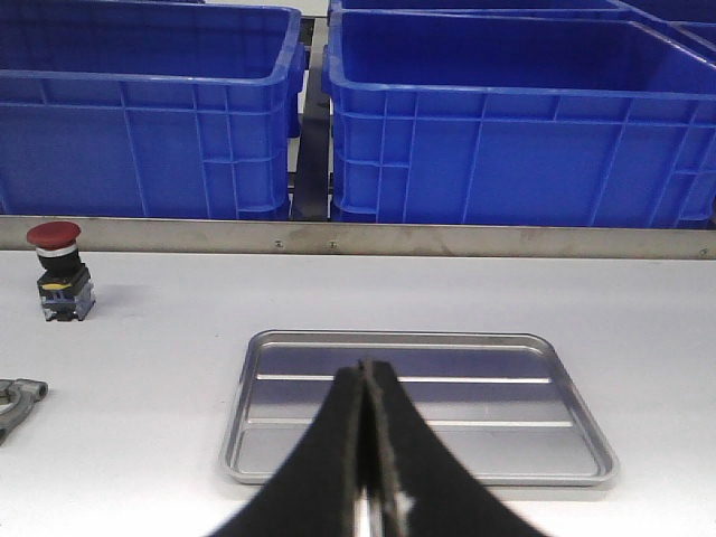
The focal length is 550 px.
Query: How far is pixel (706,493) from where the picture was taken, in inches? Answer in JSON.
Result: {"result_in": 12.9}
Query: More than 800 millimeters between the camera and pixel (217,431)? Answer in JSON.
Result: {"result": false}
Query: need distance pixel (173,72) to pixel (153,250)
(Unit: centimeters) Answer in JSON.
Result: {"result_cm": 32.7}
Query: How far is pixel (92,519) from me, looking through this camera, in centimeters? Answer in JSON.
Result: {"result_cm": 29.7}
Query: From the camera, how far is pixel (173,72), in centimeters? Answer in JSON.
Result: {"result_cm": 78.2}
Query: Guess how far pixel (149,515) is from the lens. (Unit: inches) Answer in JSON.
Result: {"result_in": 11.8}
